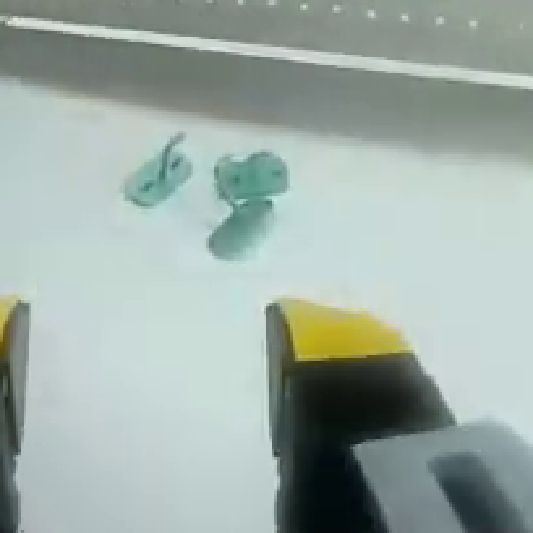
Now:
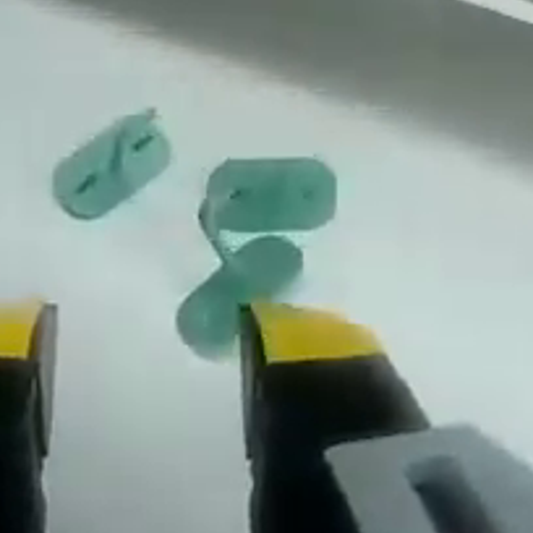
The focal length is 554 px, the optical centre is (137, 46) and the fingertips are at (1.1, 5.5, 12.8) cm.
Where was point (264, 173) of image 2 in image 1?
[250, 165]
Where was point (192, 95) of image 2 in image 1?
[204, 137]
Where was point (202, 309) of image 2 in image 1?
[225, 237]
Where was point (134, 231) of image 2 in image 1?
[179, 209]
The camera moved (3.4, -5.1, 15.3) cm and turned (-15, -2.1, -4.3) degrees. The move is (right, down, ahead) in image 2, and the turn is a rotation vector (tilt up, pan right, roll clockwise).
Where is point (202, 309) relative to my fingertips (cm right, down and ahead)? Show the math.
Same point in image 1: (225, 237)
Lens distortion: large, but it mostly cancels out here
Without the rotation = (225, 237) rotated by (15, 2.1, 4.3) degrees = (232, 92)
Parallax in y = 92 - 309 = -217 px
Pixels from centre = 92 - 46 = 46 px
Depth = (focal length * move down - pixels from centre * move ahead) / parallax = (554 * (-5.1) - 46 * 15.3) / (-217) = (-2825.4 - 703.8) / (-217) = -3529.2 / (-217) = 16.3 cm
Right of the camera ≈ 2.1 cm
Down from the camera ≈ 8.5 cm
From the fingertips = (right, down, depth) - fingertips = (2.1, 8.5, 16.3) - (1.1, 5.5, 12.8) = (1.0, 3.0, 3.5) cm
Between the fingers? no
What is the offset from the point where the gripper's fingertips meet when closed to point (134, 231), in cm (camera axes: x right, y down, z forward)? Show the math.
Same point in image 1: (179, 209)
Lens distortion: small
Without the rotation = (179, 209) rotated by (15, 2.1, 4.3) degrees = (191, 63)
Parallax in y = 63 - 231 = -168 px
Pixels from centre = 63 - 46 = 17 px
Depth = (focal length * move down - pixels from centre * move ahead) / parallax = (554 * (-5.1) - 17 * 15.3) / (-168) = (-2825.4 - 260.1) / (-168) = -3085.5 / (-168) = 18.4 cm
Right of the camera ≈ -0.1 cm
Down from the camera ≈ 6.4 cm
From the fingertips = (right, down, depth) - fingertips = (-0.1, 6.4, 18.4) - (1.1, 5.5, 12.8) = (-1.2, 0.9, 5.6) cm
Between the fingers? no
